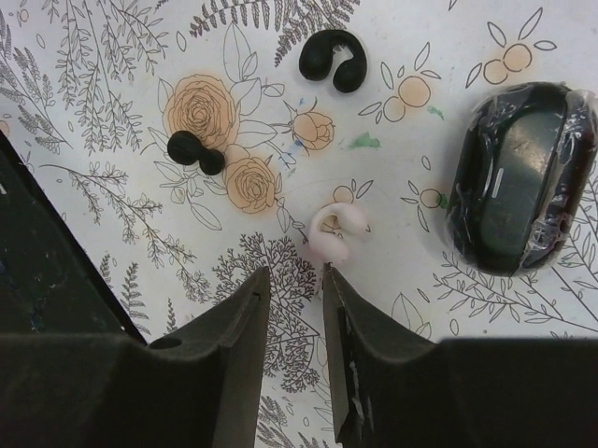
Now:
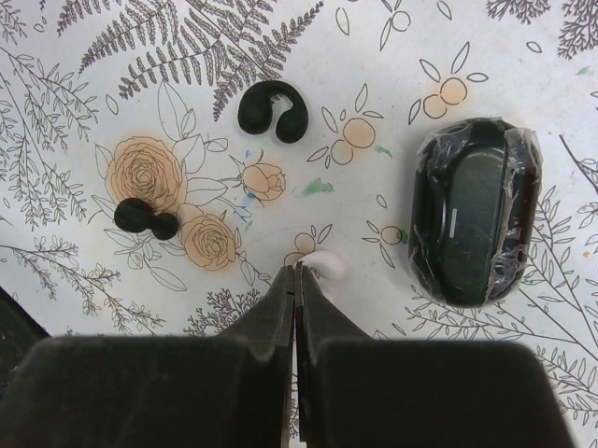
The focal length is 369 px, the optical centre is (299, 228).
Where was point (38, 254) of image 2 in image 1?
[91, 178]
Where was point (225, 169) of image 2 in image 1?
[278, 114]
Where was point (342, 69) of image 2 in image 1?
[407, 26]
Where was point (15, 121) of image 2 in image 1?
[91, 50]
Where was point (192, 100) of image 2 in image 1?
[257, 43]
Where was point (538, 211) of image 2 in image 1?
[588, 191]
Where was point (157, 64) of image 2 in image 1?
[229, 6]
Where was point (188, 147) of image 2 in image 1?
[245, 90]
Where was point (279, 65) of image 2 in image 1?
[346, 17]
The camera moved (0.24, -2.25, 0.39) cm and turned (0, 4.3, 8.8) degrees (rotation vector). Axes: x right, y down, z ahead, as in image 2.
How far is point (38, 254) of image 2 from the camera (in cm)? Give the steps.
Same point in image 1: (91, 178)
Lens distortion: small
With the camera's turn undone = (91, 178) rotated by (0, -4.3, -8.8) degrees = (47, 212)
Parallax in y = 212 - 254 = -42 px
Pixels from centre = 212 - 228 = -16 px
Depth = (focal length * move down - pixels from centre * move ahead) / parallax = (369 * (-2.25) - (-16) * 0.39) / (-42) = (-830.25 - (-6.24)) / (-42) = -824.01 / (-42) = 19.6 cm
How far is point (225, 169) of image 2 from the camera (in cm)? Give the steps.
Same point in image 1: (278, 114)
Lens distortion: small
With the camera's turn undone = (278, 114) rotated by (0, -4.3, -8.8) degrees = (233, 120)
Parallax in y = 120 - 169 = -49 px
Pixels from centre = 120 - 228 = -108 px
Depth = (focal length * move down - pixels from centre * move ahead) / parallax = (369 * (-2.25) - (-108) * 0.39) / (-49) = (-830.25 - (-42.12)) / (-49) = -788.13 / (-49) = 16.1 cm
